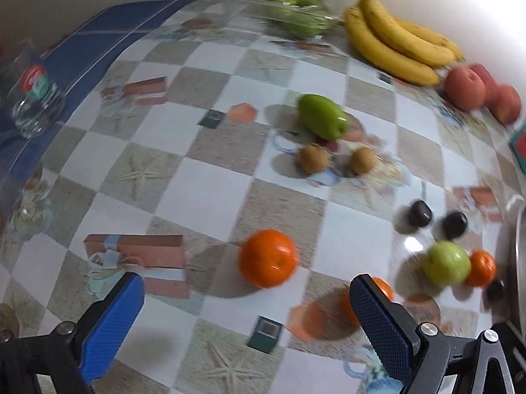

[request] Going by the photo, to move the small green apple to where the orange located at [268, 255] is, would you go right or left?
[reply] left
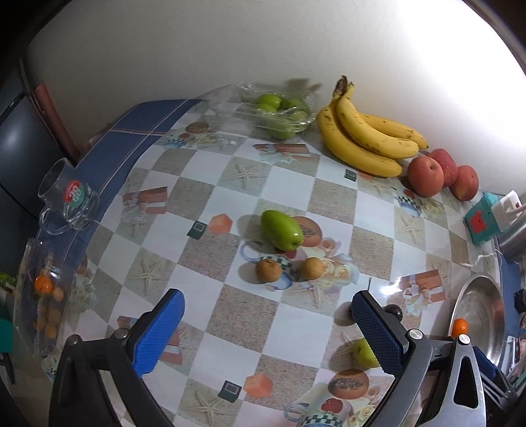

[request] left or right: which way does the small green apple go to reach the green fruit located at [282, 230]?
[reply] left
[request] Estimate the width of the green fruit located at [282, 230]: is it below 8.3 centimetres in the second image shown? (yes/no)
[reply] yes
